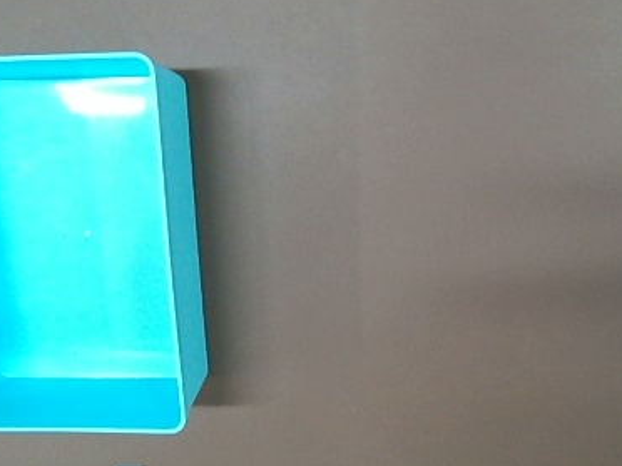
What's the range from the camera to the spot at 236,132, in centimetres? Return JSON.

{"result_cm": 62.5}

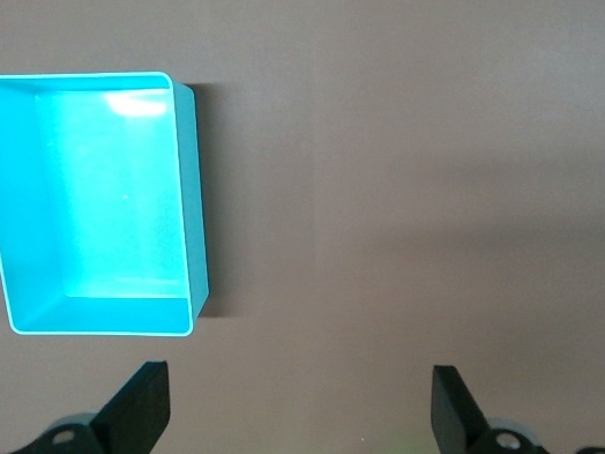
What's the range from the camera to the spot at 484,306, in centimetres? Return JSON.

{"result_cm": 63.5}

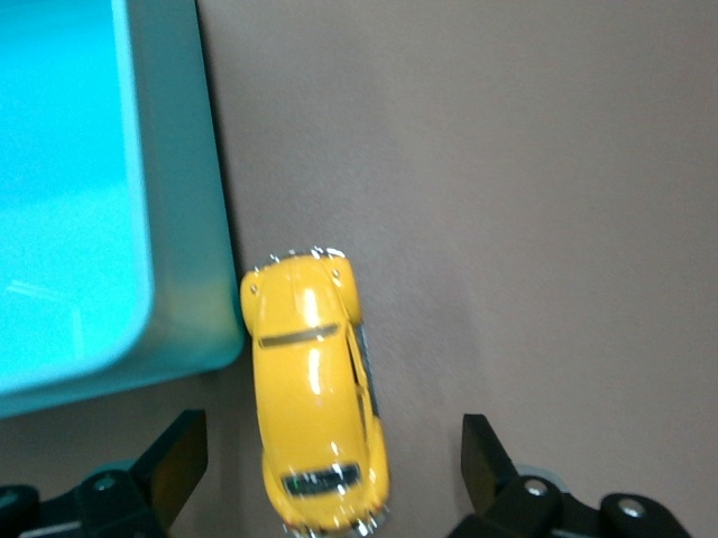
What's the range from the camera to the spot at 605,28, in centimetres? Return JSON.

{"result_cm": 23.0}

